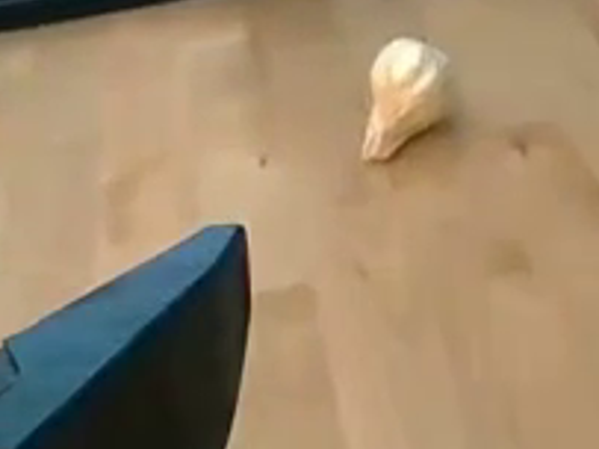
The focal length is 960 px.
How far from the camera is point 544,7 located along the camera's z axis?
0.563m

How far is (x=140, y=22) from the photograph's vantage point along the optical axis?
0.623 metres

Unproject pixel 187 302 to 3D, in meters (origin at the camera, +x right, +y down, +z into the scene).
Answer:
(-0.010, 0.007, 0.089)

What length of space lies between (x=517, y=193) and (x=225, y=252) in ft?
1.187

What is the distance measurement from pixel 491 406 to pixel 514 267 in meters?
0.072

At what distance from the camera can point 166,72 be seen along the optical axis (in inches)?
22.53

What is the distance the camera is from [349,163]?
18.93 inches

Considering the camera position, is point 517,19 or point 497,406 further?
point 517,19

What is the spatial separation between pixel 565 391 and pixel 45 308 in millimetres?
227

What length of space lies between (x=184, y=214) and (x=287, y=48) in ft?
0.485

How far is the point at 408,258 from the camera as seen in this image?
426 millimetres

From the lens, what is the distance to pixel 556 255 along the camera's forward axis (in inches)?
16.19

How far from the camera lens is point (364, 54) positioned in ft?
1.818

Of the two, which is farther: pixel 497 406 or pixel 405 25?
pixel 405 25

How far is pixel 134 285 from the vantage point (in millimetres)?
92

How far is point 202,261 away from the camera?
97 mm

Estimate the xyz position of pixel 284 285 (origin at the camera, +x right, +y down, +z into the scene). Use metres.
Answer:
(-0.005, 0.025, 0.426)

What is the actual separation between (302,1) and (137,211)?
0.206 m

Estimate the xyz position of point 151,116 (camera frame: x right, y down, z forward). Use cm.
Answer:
(-8.0, -6.1, 54.0)

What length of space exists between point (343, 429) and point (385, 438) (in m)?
0.016
